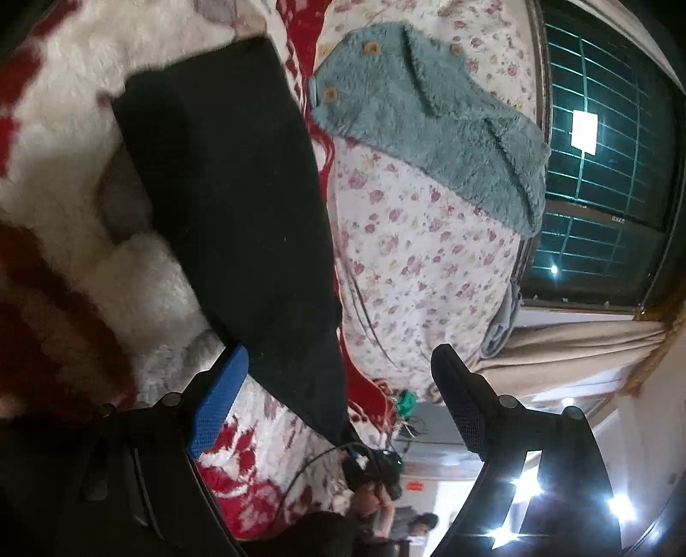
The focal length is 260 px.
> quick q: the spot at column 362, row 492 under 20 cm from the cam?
no
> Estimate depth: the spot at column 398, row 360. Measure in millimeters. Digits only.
812
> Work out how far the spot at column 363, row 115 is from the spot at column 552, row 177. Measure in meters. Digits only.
1.145
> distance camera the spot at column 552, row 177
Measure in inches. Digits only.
35.0
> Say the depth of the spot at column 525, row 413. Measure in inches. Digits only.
2.5
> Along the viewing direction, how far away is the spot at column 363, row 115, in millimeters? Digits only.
359
